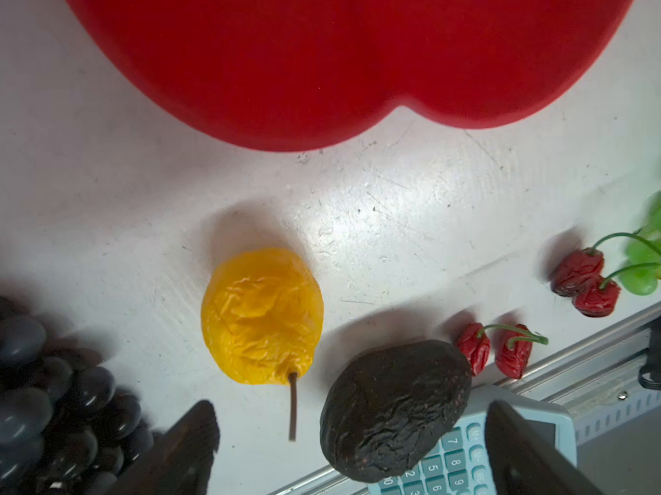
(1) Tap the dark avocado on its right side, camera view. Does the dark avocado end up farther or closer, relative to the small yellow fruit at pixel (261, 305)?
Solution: Closer.
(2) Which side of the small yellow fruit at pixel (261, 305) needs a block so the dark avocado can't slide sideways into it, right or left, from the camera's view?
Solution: Right.
